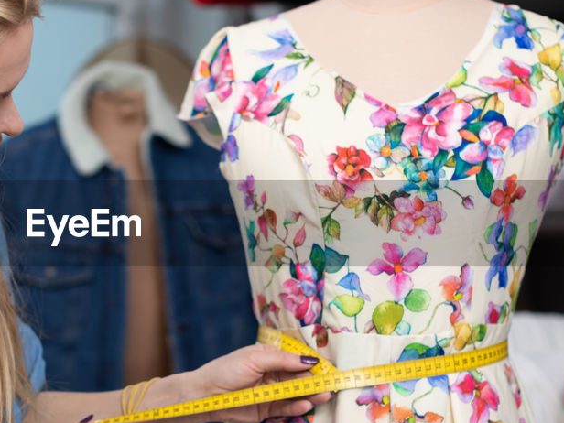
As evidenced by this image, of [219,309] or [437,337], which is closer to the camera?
[437,337]

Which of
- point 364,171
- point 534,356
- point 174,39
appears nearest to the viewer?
point 364,171

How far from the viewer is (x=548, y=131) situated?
1.24m

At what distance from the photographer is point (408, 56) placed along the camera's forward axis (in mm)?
1273

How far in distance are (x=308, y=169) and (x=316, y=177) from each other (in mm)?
14

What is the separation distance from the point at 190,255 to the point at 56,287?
34 cm

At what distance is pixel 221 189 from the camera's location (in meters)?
2.43

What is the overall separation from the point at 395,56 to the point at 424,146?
6.1 inches

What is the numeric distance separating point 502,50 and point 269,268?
1.33 ft

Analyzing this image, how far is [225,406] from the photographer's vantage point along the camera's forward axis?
120cm

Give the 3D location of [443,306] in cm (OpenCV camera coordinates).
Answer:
(20, 12, 120)

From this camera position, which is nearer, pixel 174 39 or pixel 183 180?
pixel 183 180

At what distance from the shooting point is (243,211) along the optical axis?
50.5 inches

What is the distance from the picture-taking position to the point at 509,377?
1268 millimetres

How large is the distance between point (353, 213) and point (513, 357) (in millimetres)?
1120

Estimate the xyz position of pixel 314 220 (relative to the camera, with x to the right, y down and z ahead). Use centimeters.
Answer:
(4, 1, 120)

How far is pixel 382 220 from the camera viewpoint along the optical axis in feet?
3.91

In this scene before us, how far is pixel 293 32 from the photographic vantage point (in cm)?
131

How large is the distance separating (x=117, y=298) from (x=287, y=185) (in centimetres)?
120

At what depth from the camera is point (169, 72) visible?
2726 mm

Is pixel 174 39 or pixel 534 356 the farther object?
pixel 174 39

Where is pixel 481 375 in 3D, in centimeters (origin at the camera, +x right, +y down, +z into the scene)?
(24, 20, 121)

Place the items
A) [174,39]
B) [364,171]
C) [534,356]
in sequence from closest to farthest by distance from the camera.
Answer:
[364,171], [534,356], [174,39]
